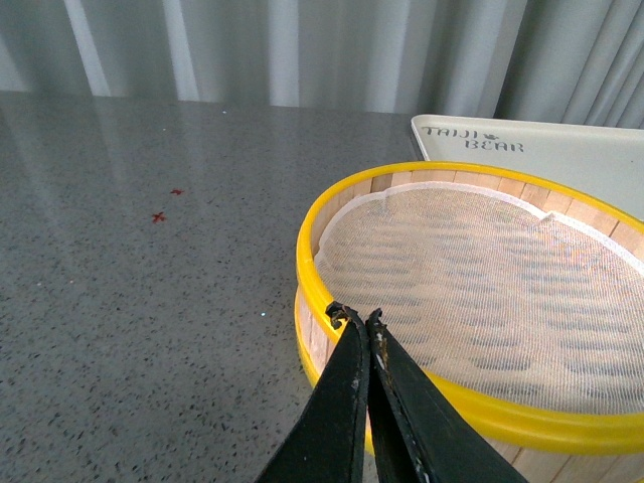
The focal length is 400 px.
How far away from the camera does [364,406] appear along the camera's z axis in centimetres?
7.1

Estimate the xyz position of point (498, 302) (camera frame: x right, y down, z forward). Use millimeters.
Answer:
(106, 33, 240)

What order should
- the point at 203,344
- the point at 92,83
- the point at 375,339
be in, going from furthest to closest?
the point at 92,83 > the point at 203,344 > the point at 375,339

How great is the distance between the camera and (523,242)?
11.60 inches

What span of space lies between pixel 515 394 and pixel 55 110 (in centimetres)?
68.5

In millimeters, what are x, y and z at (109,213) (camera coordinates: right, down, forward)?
(-190, -30, 357)

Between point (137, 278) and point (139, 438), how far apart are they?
0.13 m

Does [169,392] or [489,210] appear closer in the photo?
[169,392]

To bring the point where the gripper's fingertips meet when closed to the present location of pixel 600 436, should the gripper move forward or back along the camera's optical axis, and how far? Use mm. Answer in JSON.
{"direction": "forward", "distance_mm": 36}

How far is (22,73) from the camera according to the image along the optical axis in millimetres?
622

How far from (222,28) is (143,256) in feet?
1.40

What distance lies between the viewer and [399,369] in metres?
0.08

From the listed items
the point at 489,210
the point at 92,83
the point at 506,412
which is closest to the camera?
the point at 506,412

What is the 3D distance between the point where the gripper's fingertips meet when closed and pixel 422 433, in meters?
0.04

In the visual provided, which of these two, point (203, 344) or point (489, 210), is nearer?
point (203, 344)

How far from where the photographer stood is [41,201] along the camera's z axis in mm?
369

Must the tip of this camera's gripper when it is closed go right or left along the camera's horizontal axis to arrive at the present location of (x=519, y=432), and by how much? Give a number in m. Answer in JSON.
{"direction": "right", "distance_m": 0.060}

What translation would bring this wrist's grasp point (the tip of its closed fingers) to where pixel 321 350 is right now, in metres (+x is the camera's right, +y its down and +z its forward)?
(-0.009, 0.028, 0.092)

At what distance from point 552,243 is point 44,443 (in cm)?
33.2

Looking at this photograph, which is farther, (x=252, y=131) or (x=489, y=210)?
(x=252, y=131)

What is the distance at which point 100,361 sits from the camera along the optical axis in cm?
22.6

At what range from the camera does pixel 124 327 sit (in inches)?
9.76

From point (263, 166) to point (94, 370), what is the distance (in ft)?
0.94

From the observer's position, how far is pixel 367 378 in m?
0.08

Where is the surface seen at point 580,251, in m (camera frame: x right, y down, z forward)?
(0.182, 0.003, 0.280)

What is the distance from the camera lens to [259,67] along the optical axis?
0.62 m

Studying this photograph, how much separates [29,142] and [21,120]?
9.6 centimetres
